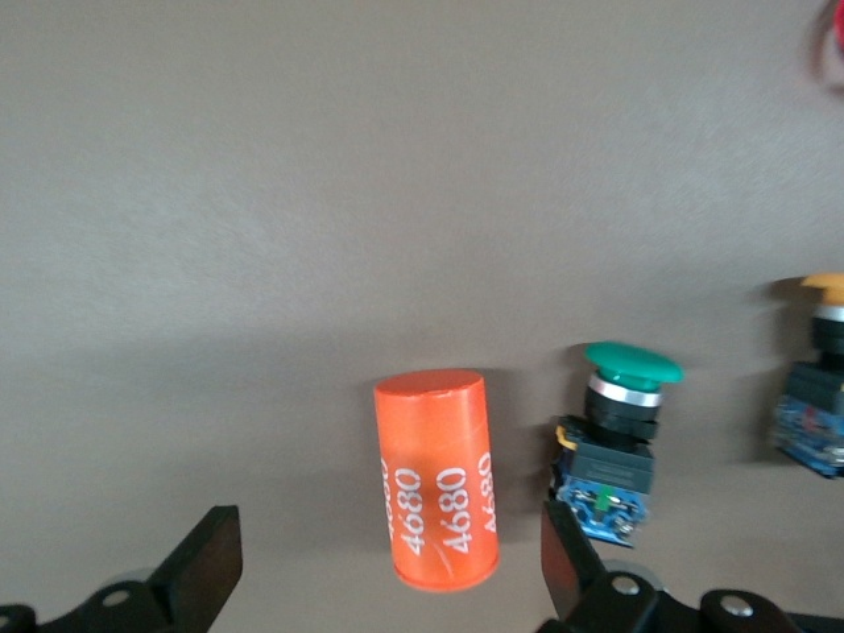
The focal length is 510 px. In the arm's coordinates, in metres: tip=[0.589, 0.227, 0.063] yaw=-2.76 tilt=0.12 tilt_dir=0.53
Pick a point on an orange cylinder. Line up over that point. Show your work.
Orange cylinder: at (431, 412)
Going straight down, the gripper lands at: (410, 473)
Offset right in the image: about 0.009 m
Offset up in the image: about 0.025 m
Image right, in the arm's axes = (cos(yaw), sin(yaw)) = (cos(-2.76), sin(-2.76)) = (-0.928, -0.372)
Image up, in the arm's axes = (-sin(yaw), cos(yaw)) = (0.372, -0.928)
Move = offset right * image right + offset up * image up = 0.009 * (-0.928, -0.372) + 0.025 * (0.372, -0.928) = (0.001, -0.027) m
New position = tip + move = (0.589, 0.227) + (0.001, -0.027) = (0.590, 0.200) m
Length of the move = sqrt(0.001^2 + (-0.027)^2) = 0.027 m
Lined up before the move (within 0.02 m)? 0.027 >= 0.02, so no
